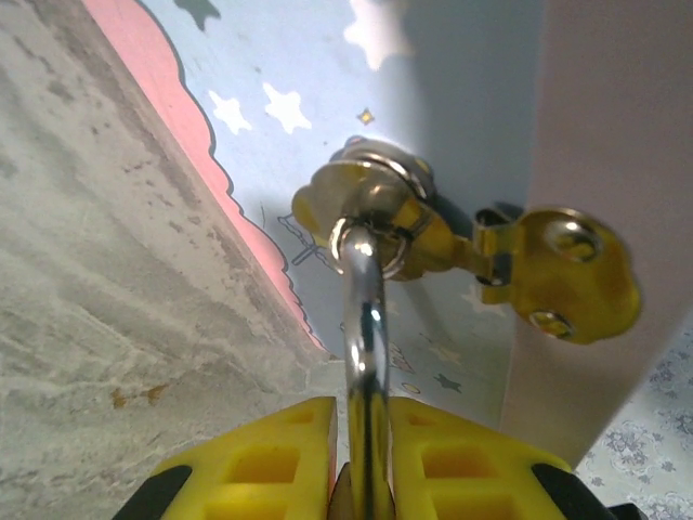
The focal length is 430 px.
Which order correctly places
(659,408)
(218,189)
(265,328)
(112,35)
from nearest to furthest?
1. (112,35)
2. (218,189)
3. (265,328)
4. (659,408)

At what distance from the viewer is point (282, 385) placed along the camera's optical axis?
0.124m

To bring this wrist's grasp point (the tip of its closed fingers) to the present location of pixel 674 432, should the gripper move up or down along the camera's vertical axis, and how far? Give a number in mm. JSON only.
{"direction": "down", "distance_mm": 188}

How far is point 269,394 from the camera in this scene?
4.73 inches

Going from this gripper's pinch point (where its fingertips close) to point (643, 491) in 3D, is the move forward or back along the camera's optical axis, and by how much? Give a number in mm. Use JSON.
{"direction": "forward", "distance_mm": 438}

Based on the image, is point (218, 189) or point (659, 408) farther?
point (659, 408)

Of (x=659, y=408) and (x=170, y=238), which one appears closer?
(x=170, y=238)

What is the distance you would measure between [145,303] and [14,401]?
0.024m

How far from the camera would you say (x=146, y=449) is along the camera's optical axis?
89 millimetres

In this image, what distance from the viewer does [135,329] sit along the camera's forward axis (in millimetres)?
78

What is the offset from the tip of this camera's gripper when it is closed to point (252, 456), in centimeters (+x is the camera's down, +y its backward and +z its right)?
(-0.2, 2.2, -1.8)

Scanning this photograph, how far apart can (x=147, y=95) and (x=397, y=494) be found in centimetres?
7.0

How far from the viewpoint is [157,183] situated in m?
0.073

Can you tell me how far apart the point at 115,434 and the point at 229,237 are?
44mm

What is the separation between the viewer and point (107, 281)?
7.1 centimetres

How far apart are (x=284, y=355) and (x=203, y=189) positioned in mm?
57

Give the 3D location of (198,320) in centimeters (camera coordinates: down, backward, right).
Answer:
(1.3, -9.0, -3.3)

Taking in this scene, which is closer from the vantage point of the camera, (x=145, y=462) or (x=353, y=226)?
(x=353, y=226)

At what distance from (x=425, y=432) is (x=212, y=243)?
0.055m

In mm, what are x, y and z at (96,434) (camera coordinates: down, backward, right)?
(32, -78, -47)

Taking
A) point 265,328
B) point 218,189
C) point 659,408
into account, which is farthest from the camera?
point 659,408

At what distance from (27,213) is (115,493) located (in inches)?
2.40

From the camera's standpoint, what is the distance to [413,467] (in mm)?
63

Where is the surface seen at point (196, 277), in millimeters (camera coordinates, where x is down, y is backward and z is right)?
(3, -86, -31)

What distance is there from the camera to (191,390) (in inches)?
3.72

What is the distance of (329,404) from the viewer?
8.6cm

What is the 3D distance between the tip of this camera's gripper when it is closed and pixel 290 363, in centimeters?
3.7
